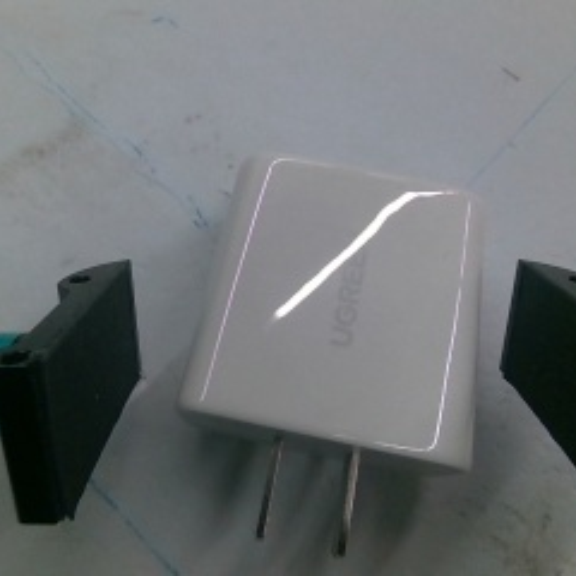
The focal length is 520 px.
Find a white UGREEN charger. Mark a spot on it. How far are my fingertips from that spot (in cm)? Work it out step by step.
Where the fingertips would meet: at (320, 322), depth ≈ 11.4 cm
White UGREEN charger: at (380, 236), depth ≈ 9.2 cm
Forward = object depth - fingertip depth = 9.2 - 11.4 = -2.2 cm
Right of the fingertips ≈ 0.9 cm
Down from the fingertips ≈ -1.7 cm
Straight-line distance = √(forward² + right² + down²) = √((-2.2)² + 0.9² + (-1.7)²) = 2.9 cm
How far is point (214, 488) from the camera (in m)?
0.098
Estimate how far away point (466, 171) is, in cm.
12.7
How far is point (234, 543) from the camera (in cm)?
9.5
